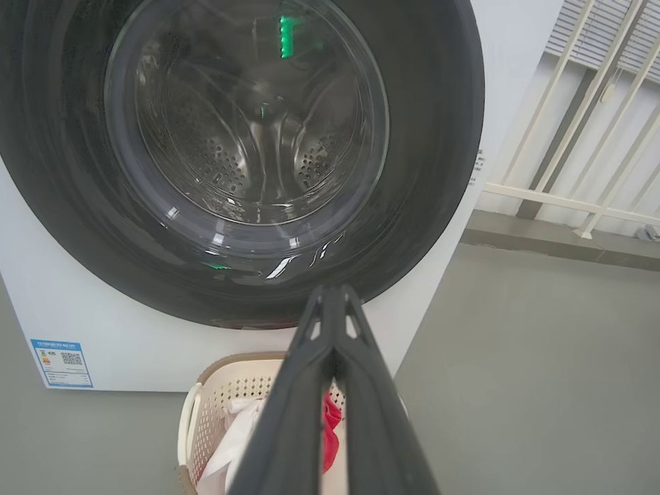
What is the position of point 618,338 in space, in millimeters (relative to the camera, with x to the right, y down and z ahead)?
(890, 282, 1002)

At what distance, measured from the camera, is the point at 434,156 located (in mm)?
363

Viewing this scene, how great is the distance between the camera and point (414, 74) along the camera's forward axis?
321 mm

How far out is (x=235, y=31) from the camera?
0.323 metres

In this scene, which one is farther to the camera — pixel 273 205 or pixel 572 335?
pixel 572 335

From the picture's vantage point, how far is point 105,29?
290mm

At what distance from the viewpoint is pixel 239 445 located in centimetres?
39.9

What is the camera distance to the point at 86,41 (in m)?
0.289

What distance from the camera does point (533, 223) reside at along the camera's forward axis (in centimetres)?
150.9

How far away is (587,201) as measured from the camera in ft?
4.663

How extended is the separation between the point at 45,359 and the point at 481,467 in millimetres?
729

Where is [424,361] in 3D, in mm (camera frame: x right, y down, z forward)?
(218, 264, 773)

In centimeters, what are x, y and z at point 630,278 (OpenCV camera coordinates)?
(124.9, 13.1, 134.2)

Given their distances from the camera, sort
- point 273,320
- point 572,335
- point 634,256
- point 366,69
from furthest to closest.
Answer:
point 634,256, point 572,335, point 273,320, point 366,69

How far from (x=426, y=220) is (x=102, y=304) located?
0.441m

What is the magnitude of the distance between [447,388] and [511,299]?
53.4 cm

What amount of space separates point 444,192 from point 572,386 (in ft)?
2.414

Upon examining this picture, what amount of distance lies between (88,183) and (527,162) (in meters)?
1.597

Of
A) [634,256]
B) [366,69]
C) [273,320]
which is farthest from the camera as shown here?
[634,256]

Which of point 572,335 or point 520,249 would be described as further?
point 520,249

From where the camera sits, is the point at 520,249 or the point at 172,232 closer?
the point at 172,232

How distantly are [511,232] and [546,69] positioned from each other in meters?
0.666

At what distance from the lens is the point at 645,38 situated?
1086 mm
